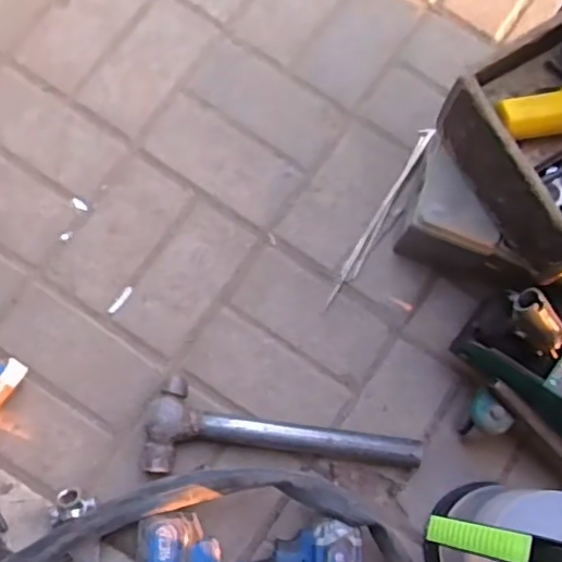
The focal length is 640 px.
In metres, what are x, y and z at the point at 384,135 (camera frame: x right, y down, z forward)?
(0.133, -0.180, 0.868)

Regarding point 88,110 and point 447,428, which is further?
point 88,110

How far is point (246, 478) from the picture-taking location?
0.639m

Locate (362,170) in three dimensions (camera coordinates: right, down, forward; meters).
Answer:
(0.103, -0.134, 0.846)

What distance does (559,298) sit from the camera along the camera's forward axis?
2.427 feet

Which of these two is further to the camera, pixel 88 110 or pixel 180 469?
pixel 88 110

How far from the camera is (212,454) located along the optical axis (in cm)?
71.5

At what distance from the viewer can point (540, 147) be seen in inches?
27.69

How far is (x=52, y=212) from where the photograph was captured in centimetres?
79.2

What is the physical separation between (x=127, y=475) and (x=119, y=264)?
25.6 cm

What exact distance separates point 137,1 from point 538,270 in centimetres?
60.2

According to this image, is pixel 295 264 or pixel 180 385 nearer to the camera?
pixel 180 385

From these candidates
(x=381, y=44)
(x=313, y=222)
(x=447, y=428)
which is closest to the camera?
(x=447, y=428)

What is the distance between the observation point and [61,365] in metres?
0.738

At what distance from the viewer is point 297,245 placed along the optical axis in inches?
32.03

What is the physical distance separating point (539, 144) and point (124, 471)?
0.573m

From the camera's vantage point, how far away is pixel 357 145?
861mm

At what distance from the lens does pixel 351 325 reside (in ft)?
2.548

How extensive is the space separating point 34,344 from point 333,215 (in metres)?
0.393

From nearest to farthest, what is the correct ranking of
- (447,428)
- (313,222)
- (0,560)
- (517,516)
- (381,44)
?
(517,516) < (0,560) < (447,428) < (313,222) < (381,44)

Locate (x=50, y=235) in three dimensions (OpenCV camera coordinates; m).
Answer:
(-0.277, -0.050, 0.789)

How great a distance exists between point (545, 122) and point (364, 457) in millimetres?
391

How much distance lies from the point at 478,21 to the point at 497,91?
0.265m
